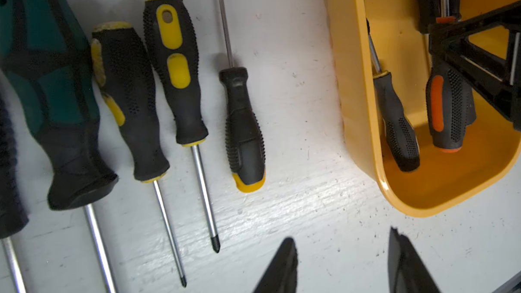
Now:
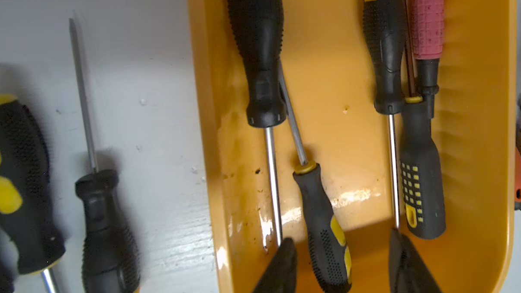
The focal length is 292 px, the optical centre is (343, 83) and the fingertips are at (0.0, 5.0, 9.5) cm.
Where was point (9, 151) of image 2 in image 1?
[186, 35]
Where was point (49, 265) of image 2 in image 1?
[201, 140]
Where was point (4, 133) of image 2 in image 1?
[183, 20]
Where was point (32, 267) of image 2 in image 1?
[192, 138]
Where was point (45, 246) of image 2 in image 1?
[200, 122]
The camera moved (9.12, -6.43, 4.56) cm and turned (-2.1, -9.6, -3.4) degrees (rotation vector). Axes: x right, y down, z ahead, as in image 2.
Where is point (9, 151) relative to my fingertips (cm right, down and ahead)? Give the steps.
Match in image 1: (186, 35)
Lens distortion: small
Without the rotation = (186, 35) rotated by (2.1, 9.6, 3.4) degrees = (247, 20)
Parallax in x = 247 - 9 = 238 px
Pixels from centre = 247 - 343 = -96 px
Depth = (focal length * move right - pixels from centre * move ahead) / parallax = (292 * 9.12 - (-96) * 4.56) / 238 = (2663.04 - (-437.76)) / 238 = 3100.8 / 238 = 13.0 cm
Right of the camera ~ -15.0 cm
Down from the camera ~ 2.8 cm
Offset = (right, down, depth) - fingertips = (-15.0, 2.8, 13.0) - (0.0, 5.0, 9.5) = (-15.0, -2.2, 3.5) cm
Between the fingers? no
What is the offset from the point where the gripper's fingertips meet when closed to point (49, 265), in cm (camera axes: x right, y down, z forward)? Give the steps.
Match in image 1: (201, 140)
Lens distortion: small
Without the rotation = (201, 140) rotated by (2.1, 9.6, 3.4) degrees = (255, 119)
Parallax in x = 255 - 49 = 206 px
Pixels from centre = 255 - 343 = -88 px
Depth = (focal length * move right - pixels from centre * move ahead) / parallax = (292 * 9.12 - (-88) * 4.56) / 206 = (2663.04 - (-401.28)) / 206 = 3064.32 / 206 = 14.9 cm
Right of the camera ~ -15.1 cm
Down from the camera ~ 8.7 cm
Offset = (right, down, depth) - fingertips = (-15.1, 8.7, 14.9) - (0.0, 5.0, 9.5) = (-15.1, 3.7, 5.4) cm
Between the fingers? no
